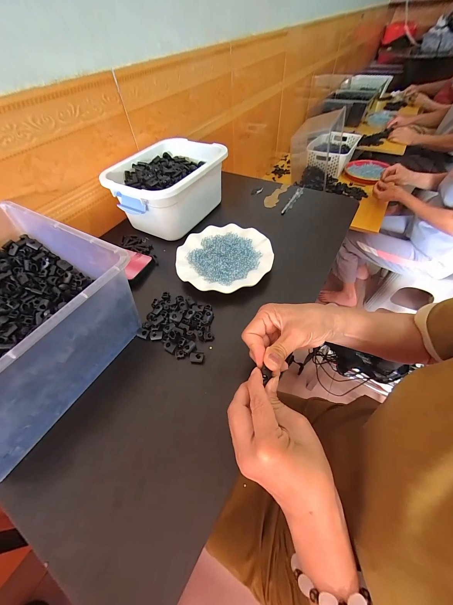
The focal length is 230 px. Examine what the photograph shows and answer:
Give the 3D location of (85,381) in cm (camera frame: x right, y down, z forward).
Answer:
(-19.1, 10.7, 31.1)

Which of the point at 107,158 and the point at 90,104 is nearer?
the point at 90,104

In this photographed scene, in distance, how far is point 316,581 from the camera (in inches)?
7.29

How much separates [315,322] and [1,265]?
0.471 metres

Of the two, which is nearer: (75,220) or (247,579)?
(247,579)

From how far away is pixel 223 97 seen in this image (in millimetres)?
695

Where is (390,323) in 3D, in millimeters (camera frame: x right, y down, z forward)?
(230, 30, 322)

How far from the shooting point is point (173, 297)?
0.503 meters

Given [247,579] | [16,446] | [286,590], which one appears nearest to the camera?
[16,446]

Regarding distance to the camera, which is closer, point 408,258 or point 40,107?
point 40,107

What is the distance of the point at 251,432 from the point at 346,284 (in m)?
1.147

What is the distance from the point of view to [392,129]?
1247mm

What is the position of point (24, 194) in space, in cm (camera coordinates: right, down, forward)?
(-34.1, -18.2, 38.6)

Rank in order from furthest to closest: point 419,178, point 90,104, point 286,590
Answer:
point 419,178, point 90,104, point 286,590

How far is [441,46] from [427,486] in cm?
258.7

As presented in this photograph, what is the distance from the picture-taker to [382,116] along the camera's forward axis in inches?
55.00

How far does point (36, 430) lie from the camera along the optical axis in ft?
0.893

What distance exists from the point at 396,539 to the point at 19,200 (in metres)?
0.620

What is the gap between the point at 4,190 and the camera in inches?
14.66

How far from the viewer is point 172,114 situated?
0.582m

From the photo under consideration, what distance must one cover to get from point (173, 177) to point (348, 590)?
616mm

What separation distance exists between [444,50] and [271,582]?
277.7 centimetres

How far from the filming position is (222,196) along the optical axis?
1.952 ft
